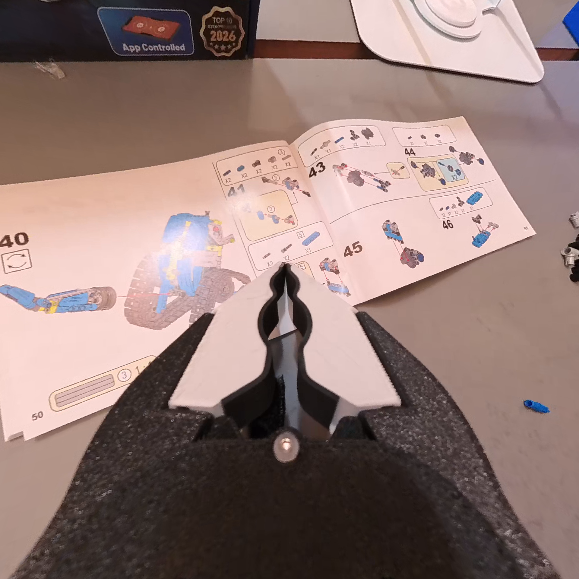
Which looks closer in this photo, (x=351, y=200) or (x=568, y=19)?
(x=351, y=200)

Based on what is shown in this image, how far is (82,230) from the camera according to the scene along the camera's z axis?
0.451ft

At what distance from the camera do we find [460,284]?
0.18 m

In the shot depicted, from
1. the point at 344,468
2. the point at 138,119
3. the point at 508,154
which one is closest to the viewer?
the point at 344,468

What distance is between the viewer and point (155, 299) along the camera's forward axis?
13.7 centimetres

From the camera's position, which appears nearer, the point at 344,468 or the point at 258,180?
the point at 344,468

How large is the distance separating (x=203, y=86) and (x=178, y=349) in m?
0.20

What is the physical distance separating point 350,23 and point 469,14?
13.7 centimetres

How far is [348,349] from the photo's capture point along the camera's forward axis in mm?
80

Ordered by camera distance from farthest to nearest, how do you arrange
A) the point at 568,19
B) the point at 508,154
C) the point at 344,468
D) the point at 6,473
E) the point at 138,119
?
the point at 568,19, the point at 508,154, the point at 138,119, the point at 6,473, the point at 344,468

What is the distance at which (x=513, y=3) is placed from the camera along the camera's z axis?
296 millimetres

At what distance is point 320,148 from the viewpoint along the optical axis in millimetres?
174

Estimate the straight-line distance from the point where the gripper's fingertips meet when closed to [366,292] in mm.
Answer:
54

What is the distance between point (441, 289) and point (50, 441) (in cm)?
24.2

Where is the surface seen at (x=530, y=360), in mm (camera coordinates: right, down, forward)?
(176, 52, 178)

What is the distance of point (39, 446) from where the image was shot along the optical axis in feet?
0.37

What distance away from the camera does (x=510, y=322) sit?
183 millimetres

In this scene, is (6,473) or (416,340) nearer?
(6,473)

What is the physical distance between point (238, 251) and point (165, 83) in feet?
0.45

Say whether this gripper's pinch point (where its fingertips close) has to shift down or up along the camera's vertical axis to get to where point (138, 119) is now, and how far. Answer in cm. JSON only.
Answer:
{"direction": "up", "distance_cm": 9.9}

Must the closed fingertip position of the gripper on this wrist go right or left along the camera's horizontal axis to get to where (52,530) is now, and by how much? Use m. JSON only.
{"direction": "left", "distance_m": 0.042}

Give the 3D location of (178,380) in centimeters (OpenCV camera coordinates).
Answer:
(-3.2, 2.6, 6.9)

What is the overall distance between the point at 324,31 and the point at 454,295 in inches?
10.25

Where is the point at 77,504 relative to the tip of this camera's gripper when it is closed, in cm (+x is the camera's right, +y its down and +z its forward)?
(-4.1, 5.5, -10.6)

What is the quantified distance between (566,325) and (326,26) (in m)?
0.33

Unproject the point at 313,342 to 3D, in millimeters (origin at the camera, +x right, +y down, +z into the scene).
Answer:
(8, 18, 83)

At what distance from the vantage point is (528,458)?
0.519ft
